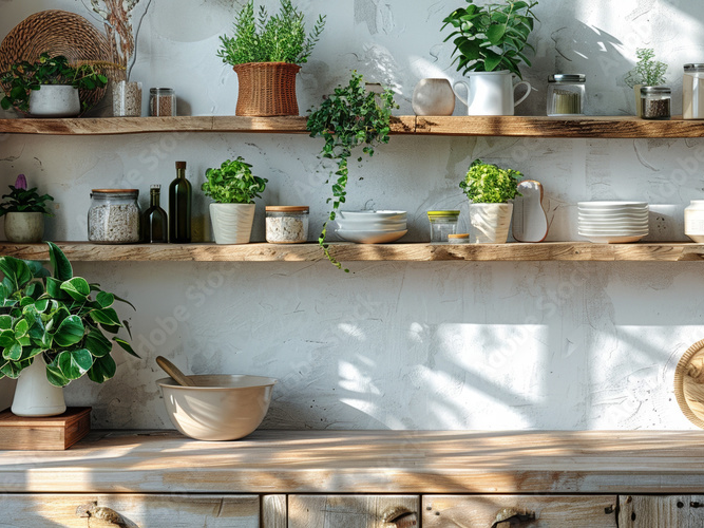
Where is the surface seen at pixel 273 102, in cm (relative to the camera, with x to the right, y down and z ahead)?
(-24, -49, 251)

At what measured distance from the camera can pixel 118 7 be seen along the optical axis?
2684 millimetres

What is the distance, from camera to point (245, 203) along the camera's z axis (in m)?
2.59

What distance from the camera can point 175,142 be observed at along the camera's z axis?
2.77 meters

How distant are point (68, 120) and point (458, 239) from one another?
1263 mm

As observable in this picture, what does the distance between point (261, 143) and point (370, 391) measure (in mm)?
905

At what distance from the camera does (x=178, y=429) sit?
101 inches

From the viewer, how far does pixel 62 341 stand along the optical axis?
2.41 m

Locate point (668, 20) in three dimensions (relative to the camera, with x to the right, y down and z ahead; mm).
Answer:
(1029, -792, 2573)

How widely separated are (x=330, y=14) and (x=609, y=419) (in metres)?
1.63

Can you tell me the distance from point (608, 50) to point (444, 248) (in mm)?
871

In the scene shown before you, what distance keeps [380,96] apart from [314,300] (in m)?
0.71

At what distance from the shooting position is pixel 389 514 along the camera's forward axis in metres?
2.20

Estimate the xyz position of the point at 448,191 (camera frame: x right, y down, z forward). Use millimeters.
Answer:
(319, -240, 2680)

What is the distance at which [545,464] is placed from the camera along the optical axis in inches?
88.0

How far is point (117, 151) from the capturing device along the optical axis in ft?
9.13

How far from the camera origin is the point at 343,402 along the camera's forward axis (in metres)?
2.74

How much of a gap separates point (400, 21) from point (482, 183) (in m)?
0.62
